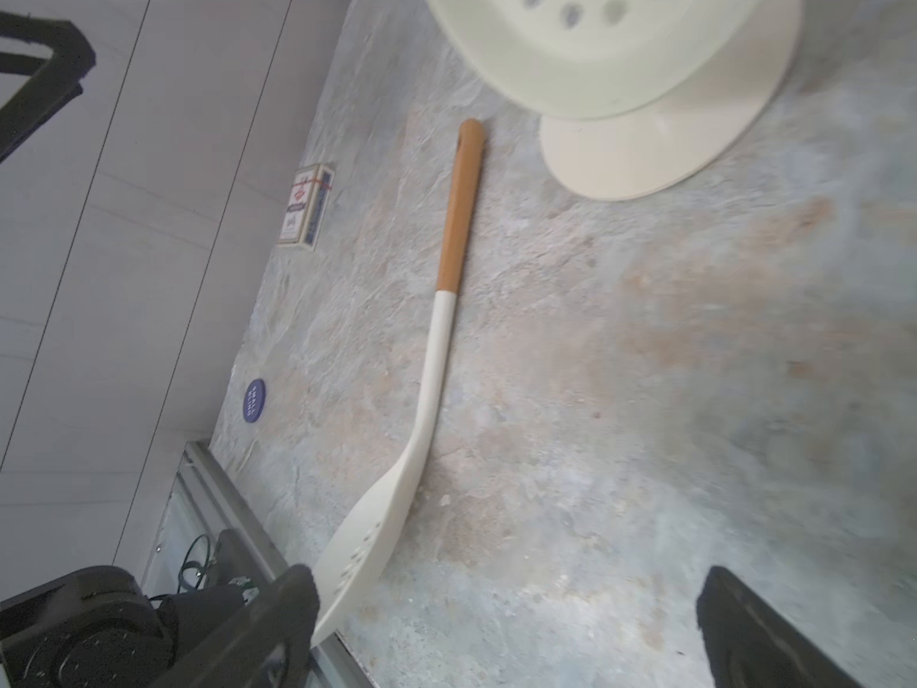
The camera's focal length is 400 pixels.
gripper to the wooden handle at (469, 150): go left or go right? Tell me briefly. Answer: I'm going with left.
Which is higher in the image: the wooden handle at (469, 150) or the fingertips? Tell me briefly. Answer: In the image, the wooden handle at (469, 150) appears higher than the fingertips.
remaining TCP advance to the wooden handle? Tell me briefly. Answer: That'd be 0.262 m.
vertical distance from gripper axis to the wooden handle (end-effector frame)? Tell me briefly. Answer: Looks like 0.084 m up.
